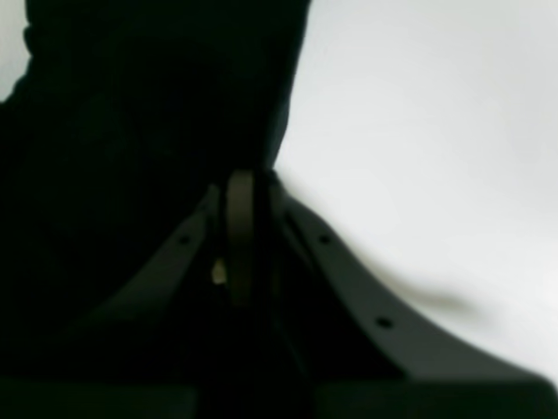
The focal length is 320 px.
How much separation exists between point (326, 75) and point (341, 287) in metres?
0.095

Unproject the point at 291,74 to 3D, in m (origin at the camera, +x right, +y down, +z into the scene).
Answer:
(0.005, -0.055, 0.132)

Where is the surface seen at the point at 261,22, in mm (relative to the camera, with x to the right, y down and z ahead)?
(-8, -77, 131)

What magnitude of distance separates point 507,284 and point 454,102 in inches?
2.64

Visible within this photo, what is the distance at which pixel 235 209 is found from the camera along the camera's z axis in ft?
0.332

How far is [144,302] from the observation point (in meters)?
0.060

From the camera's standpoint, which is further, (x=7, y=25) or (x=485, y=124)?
(x=7, y=25)

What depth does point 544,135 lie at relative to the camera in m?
0.113

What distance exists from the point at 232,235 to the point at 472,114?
95 millimetres

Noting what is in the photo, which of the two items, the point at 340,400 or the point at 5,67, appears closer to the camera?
the point at 340,400

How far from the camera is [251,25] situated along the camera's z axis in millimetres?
132

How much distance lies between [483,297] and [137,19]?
0.189m

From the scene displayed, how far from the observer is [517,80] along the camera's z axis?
4.49 inches

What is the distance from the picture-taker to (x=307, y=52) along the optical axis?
5.21 inches

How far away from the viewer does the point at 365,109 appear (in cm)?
12.7

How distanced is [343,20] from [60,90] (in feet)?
0.485

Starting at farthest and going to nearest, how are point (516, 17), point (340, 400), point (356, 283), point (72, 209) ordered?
point (72, 209)
point (516, 17)
point (356, 283)
point (340, 400)

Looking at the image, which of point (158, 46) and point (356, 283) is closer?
point (356, 283)

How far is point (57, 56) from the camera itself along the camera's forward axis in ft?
0.533

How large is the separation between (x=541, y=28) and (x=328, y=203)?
0.091 m

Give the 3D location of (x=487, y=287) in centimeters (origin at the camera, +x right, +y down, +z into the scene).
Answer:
(7.4, 2.8, 11.9)

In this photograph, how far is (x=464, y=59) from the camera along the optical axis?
11.8cm

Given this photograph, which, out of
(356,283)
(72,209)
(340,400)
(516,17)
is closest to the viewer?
(340,400)
